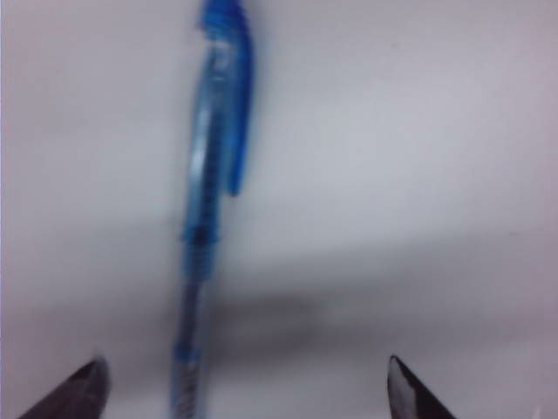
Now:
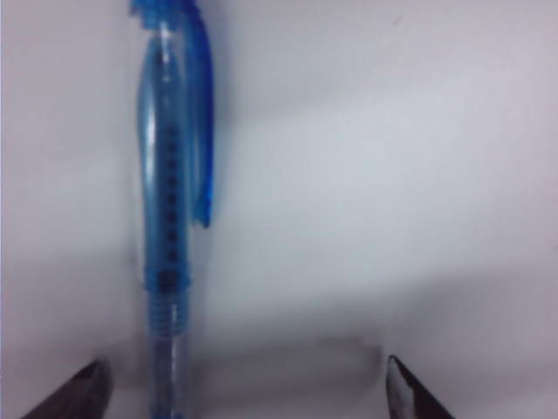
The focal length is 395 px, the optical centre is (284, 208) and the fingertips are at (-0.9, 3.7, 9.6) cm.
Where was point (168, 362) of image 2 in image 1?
[194, 304]
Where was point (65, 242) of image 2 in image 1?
[117, 208]
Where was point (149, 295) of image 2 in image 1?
[185, 246]
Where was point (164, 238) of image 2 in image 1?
[202, 201]
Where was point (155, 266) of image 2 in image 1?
[192, 223]
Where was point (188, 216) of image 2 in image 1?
[223, 184]
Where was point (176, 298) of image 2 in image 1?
[206, 251]
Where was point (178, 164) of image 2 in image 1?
[218, 142]
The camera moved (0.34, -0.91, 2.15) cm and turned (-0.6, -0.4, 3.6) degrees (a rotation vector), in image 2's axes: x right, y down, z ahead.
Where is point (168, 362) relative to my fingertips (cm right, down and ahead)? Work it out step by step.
Same point in image 1: (194, 304)
Lens distortion: small
Without the rotation = (194, 304) rotated by (0.6, 0.4, -3.6) degrees = (203, 305)
Shift in y = 305 − 362 = -57 px
Pixels from centre = 305 − 208 = 97 px
Depth = (focal length × move down − pixels from centre × move ahead) / shift = (395 × (-0.91) − 97 × 2.15) / (-57) = (-359.45 − 208.55) / (-57) = -568 / (-57) = 10.0 cm
Right of the camera = (x − centre x) × depth / focal length = (168 − 284) × 10.0 / 395 = -2.9 cm
Down from the camera = (y − centre y) × depth / focal length = (362 − 208) × 10.0 / 395 = 3.9 cm
Offset = (right, down, depth) − fingertips = (-2.9, 3.9, 10.0) − (-0.9, 3.7, 9.6) = (-2.0, 0.2, 0.4) cm
Would the fingertips close on that exact spot? yes
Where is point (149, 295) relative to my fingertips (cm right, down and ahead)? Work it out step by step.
Same point in image 1: (185, 246)
Lens distortion: small
Without the rotation = (185, 246) rotated by (0.6, 0.4, -3.6) degrees = (190, 248)
Shift in y = 248 − 295 = -47 px
Pixels from centre = 248 − 208 = 40 px
Depth = (focal length × move down − pixels from centre × move ahead) / shift = (395 × (-0.91) − 40 × 2.15) / (-47) = (-359.45 − 86) / (-47) = -445.45 / (-47) = 9.5 cm
Right of the camera = (x − centre x) × depth / focal length = (149 − 284) × 9.5 / 395 = -3.2 cm
Down from the camera = (y − centre y) × depth / focal length = (295 − 208) × 9.5 / 395 = 2.1 cm
Offset = (right, down, depth) − fingertips = (-3.2, 2.1, 9.5) − (-0.9, 3.7, 9.6) = (-2.3, -1.6, -0.1) cm
Would the fingertips close on that exact spot? maybe
